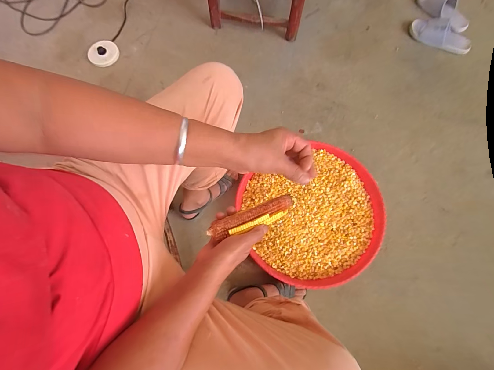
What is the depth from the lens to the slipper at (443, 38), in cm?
98.7
